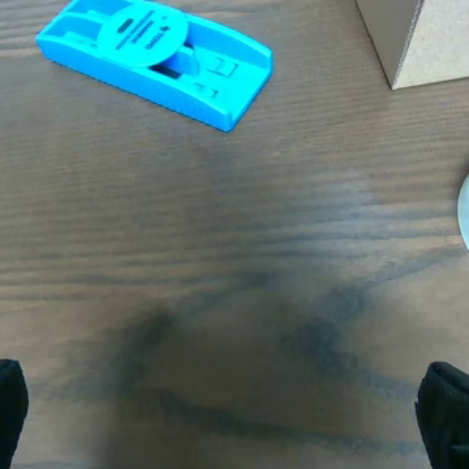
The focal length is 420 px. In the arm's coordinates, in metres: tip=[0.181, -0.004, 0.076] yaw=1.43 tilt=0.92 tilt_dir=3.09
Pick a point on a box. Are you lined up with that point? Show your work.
Box: pixel (444, 39)
Where the gripper would land, going straight down: (241, 411)
Error right in the image: about 0.109 m
Error up in the image: about 0.172 m
Image right, in the arm's axes = (cos(yaw), sin(yaw)) = (cos(1.43), sin(1.43)) = (0.140, 0.990)
Image up, in the arm's axes = (-sin(yaw), cos(yaw)) = (-0.990, 0.140)
Move = error right * image right + error up * image up = 0.109 * (0.140, 0.990) + 0.172 * (-0.990, 0.140) = (-0.155, 0.132) m
Target = tip + move = (0.181, -0.004) + (-0.155, 0.132) = (0.026, 0.128) m
Length of the move = sqrt((-0.155)^2 + 0.132^2) = 0.204 m
Lined up (within 0.02 m)? 0.204 >= 0.02, so no
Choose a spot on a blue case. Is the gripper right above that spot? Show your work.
Blue case: pixel (146, 47)
Where the gripper would land, going straight down: (241, 411)
Error right in the image: about -0.048 m
Error up in the image: about 0.187 m
Image right, in the arm's axes = (cos(yaw), sin(yaw)) = (cos(1.43), sin(1.43)) = (0.140, 0.990)
Image up, in the arm's axes = (-sin(yaw), cos(yaw)) = (-0.990, 0.140)
Move = error right * image right + error up * image up = -0.048 * (0.140, 0.990) + 0.187 * (-0.990, 0.140) = (-0.192, -0.021) m
Target = tip + move = (0.181, -0.004) + (-0.192, -0.021) = (-0.011, -0.025) m
Length of the move = sqrt((-0.192)^2 + (-0.021)^2) = 0.193 m
Lined up (within 0.02 m)? 0.193 >= 0.02, so no
